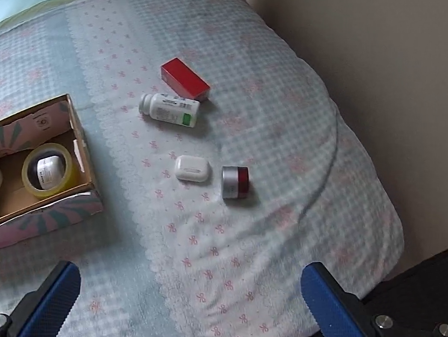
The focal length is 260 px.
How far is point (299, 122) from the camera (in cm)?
49.4
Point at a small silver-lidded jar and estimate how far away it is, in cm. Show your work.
Location: (235, 182)
Edges: (235, 165), (235, 199)
Apparent size = 199 − 165 = 34 px
Actual size ≈ 5.3 cm
Depth = focal length × actual size / apparent size = 260 × 5.3 / 34 = 40.5 cm
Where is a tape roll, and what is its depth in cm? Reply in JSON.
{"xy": [50, 171], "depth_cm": 36.8}
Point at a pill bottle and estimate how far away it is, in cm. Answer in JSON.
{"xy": [171, 109], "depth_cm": 43.4}
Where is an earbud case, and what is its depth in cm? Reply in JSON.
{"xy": [192, 168], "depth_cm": 43.3}
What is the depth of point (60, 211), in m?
0.343
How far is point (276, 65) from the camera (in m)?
0.540
